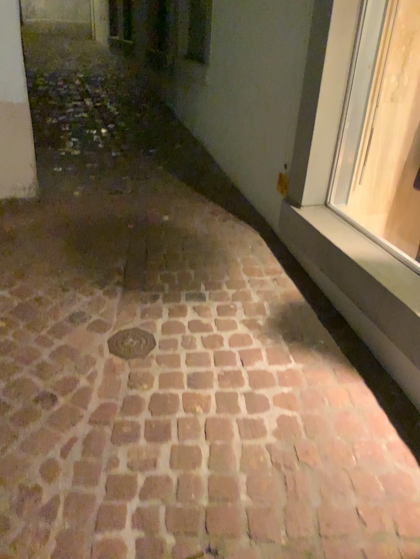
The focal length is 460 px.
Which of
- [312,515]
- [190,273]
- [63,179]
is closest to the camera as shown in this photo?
[312,515]

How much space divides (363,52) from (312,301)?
121 centimetres

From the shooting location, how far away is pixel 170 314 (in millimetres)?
2096

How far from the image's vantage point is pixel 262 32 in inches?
108

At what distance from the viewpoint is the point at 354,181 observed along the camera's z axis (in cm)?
255

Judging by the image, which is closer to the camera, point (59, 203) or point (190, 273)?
point (190, 273)

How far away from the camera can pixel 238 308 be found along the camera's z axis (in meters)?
2.16

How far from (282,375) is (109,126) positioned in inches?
140

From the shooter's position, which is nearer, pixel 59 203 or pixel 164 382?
pixel 164 382

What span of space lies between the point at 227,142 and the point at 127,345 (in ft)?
7.04

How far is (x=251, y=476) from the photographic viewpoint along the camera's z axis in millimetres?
1423

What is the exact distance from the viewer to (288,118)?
2.56 meters

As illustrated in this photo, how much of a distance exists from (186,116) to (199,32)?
793 millimetres

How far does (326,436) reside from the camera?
1.56 meters

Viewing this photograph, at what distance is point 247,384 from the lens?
1.74 metres

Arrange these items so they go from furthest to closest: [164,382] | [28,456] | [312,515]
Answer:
[164,382]
[28,456]
[312,515]

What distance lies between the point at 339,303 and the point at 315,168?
28.4 inches

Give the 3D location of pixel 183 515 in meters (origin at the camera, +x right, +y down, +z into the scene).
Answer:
(-0.07, 0.68, 1.31)

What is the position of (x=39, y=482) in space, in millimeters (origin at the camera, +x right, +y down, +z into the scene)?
(-497, 613, 1359)

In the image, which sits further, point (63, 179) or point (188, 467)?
point (63, 179)

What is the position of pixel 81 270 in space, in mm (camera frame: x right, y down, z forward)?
(-640, -13, 2316)

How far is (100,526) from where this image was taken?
4.17ft

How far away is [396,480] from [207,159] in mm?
3014
